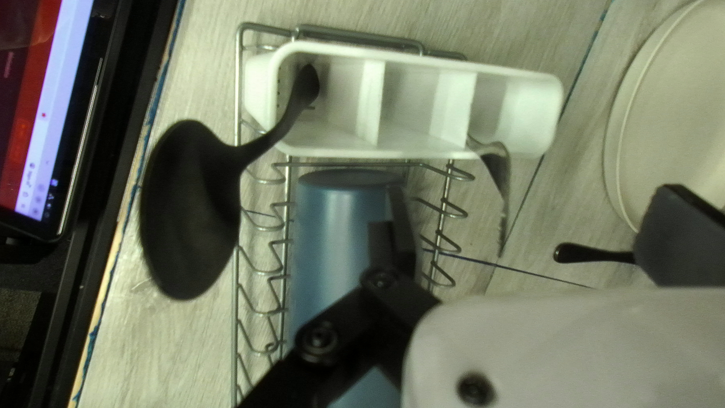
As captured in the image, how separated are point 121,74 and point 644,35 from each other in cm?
44.3

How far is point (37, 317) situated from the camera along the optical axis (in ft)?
0.817

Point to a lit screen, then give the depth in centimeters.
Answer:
[45, 114], 21.2 centimeters

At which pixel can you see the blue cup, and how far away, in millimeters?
[332,234], 222 millimeters

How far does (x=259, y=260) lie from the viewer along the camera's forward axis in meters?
0.292

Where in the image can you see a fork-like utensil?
(497,162)

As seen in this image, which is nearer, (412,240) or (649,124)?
(412,240)

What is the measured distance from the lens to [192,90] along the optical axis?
0.244 m

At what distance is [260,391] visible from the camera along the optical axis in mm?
91

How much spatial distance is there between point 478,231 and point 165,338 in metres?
0.267

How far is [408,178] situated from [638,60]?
0.855 ft

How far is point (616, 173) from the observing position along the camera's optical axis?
1.390 ft

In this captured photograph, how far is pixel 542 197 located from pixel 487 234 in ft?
0.229

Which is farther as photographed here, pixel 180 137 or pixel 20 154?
pixel 20 154

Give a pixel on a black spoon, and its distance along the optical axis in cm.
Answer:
(192, 208), 10.0 cm

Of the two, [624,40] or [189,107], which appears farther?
[624,40]

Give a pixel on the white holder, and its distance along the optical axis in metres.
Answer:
(521, 114), 0.234 metres

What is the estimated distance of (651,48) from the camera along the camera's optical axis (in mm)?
387

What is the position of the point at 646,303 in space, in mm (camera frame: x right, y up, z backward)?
(58, -20, -82)

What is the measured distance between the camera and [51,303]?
250 mm

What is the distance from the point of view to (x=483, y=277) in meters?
0.393

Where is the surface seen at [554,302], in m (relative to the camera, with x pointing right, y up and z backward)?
(0.040, -0.020, -0.083)
